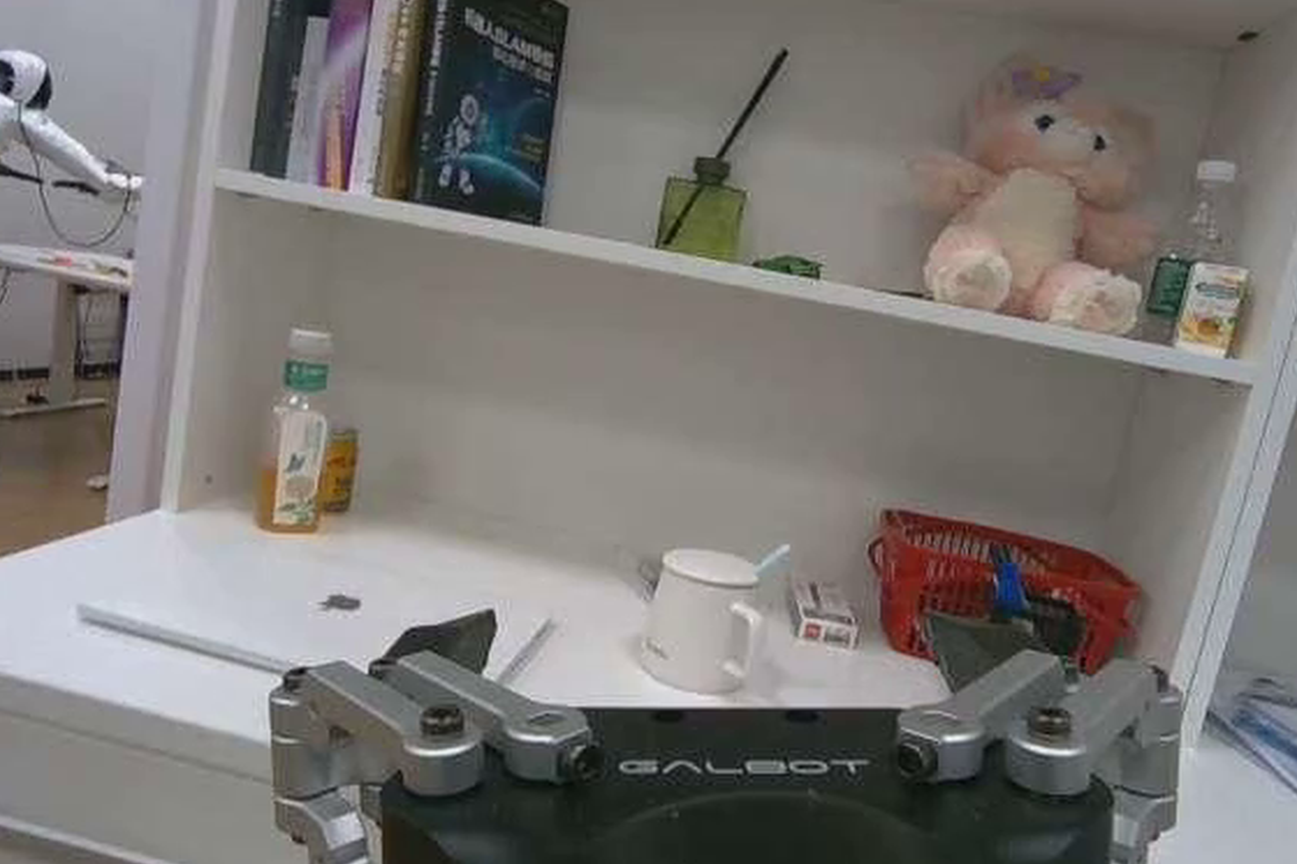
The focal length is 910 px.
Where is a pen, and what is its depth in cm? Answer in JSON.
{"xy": [522, 654], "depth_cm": 71.6}
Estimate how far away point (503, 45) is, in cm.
93.9
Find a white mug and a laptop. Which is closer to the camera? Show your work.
White mug: at (702, 614), depth ≈ 71.5 cm
Laptop: at (218, 635), depth ≈ 64.2 cm
Comparison: 64.2 < 71.5
Answer: laptop
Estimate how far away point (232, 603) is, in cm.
70.1
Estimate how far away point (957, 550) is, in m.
1.023
